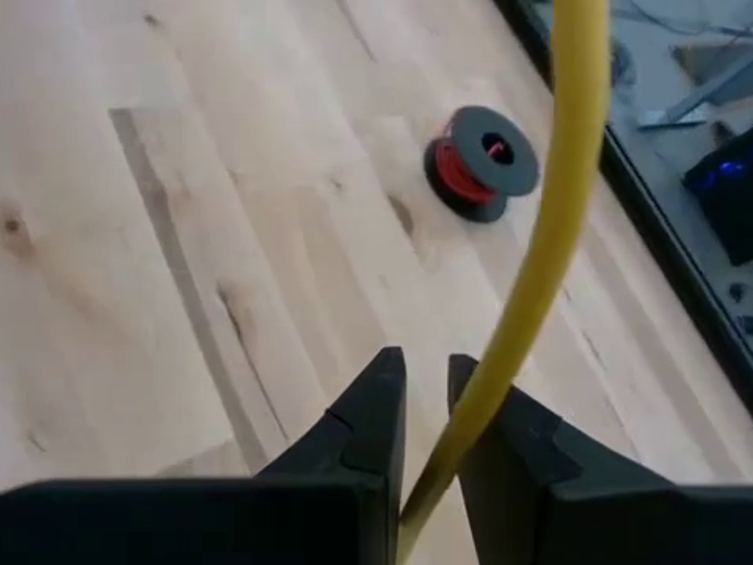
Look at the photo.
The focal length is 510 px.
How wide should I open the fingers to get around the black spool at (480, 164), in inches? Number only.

2.7

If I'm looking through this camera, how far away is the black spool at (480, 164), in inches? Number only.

11.8

